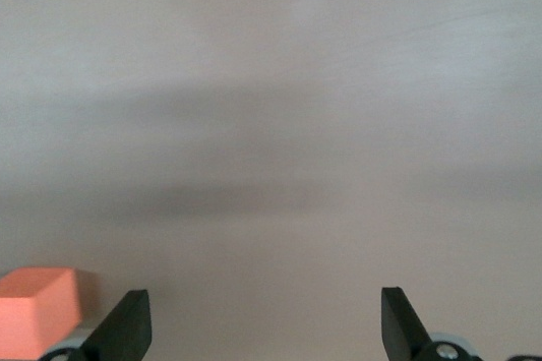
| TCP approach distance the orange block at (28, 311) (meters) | 0.158 |
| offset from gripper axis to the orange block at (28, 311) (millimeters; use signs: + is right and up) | [-211, -95] |
